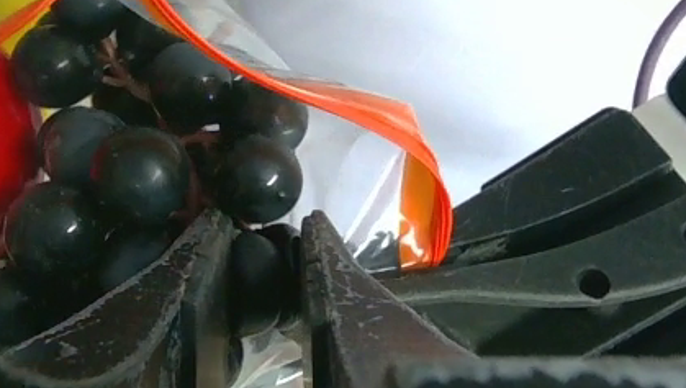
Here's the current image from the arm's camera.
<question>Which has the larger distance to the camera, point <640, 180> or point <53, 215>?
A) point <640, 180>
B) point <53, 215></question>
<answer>A</answer>
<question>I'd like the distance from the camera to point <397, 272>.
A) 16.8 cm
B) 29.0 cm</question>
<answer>A</answer>
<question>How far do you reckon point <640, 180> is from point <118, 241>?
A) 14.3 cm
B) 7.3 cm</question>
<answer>A</answer>
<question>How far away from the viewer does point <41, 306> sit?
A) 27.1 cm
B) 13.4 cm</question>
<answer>B</answer>
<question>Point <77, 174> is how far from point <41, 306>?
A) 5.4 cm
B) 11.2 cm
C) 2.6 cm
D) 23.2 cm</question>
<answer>C</answer>
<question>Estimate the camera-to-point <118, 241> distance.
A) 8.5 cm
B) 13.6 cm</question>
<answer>B</answer>
